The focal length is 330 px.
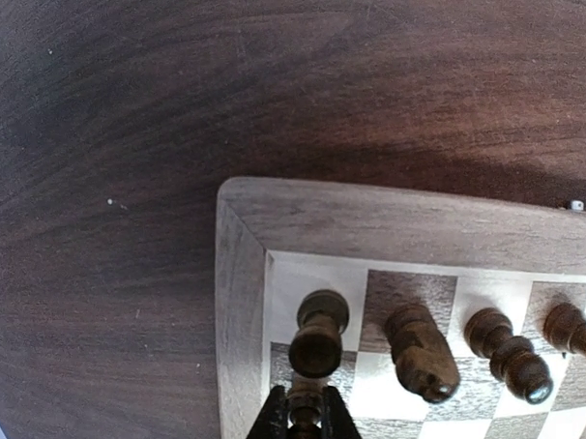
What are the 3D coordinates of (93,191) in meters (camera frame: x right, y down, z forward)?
(-0.102, -0.015, 0.145)

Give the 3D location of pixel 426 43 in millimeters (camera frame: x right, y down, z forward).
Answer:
(54, -73, 113)

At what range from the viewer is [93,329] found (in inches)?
6.06

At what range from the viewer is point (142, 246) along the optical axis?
14.2cm

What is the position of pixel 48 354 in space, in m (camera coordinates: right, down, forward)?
(-0.167, 0.089, 0.166)

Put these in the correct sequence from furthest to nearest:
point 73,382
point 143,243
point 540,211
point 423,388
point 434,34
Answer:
point 73,382, point 143,243, point 434,34, point 540,211, point 423,388

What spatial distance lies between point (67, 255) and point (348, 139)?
159mm

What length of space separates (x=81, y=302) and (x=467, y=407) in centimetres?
19.7

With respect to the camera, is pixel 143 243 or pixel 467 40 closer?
pixel 467 40

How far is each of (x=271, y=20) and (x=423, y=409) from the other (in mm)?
169

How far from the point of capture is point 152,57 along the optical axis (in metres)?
0.13

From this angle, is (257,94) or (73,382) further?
(73,382)

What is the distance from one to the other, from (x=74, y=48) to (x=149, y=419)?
0.22 m

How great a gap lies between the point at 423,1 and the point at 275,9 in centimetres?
6.4

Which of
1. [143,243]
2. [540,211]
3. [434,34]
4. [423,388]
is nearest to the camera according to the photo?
[423,388]

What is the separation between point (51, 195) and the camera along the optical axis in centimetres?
15.1

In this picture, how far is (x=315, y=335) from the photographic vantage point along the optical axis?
74mm

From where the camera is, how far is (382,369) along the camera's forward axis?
0.10 m

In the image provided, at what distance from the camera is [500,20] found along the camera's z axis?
0.11 meters

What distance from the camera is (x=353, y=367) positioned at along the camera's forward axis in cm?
10.5

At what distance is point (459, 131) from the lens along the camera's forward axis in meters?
0.12

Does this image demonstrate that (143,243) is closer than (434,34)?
No

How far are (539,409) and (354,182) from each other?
12.7cm
